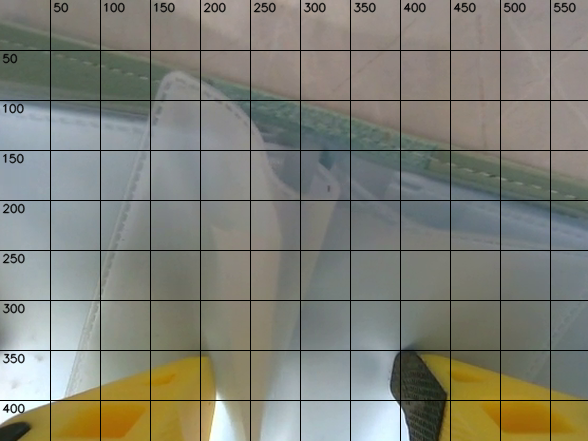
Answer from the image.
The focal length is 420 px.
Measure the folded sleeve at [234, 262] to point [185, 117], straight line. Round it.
approx. 1 inch
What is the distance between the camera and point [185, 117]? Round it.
approx. 3 inches
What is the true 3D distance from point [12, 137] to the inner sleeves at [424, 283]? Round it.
approx. 4 inches
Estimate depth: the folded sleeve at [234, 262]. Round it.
approx. 3 inches
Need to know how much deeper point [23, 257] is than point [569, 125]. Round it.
approx. 1 inch
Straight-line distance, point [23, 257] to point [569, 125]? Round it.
approx. 5 inches
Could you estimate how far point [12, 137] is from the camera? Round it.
approx. 3 inches
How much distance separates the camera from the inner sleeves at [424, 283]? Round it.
approx. 3 inches
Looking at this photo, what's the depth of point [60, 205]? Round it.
approx. 4 inches
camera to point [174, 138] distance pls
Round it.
approx. 3 inches
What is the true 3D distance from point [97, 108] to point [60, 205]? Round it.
approx. 1 inch
